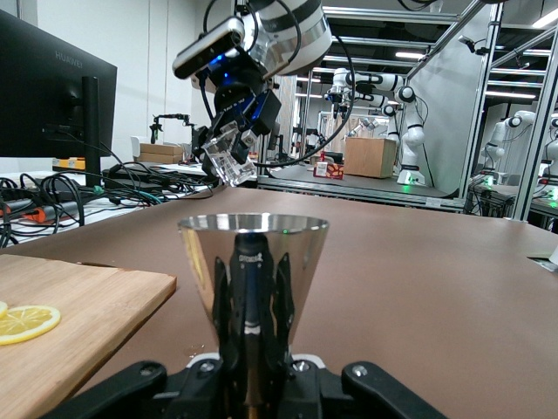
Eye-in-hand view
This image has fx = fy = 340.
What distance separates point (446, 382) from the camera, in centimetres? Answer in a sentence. In this image, the depth of point (446, 382) is roughly 29.5 centimetres.
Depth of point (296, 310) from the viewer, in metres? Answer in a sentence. The distance between the lens and point (296, 310) is 0.109 metres.
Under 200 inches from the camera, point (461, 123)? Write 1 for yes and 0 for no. 1
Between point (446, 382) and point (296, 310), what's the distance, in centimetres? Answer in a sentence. The estimated distance from point (296, 310) to point (446, 382) is 26.1 centimetres.
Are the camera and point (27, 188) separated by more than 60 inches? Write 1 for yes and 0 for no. 0
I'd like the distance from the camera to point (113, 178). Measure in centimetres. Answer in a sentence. The z-distance from the camera to point (113, 178) is 115.9 centimetres.
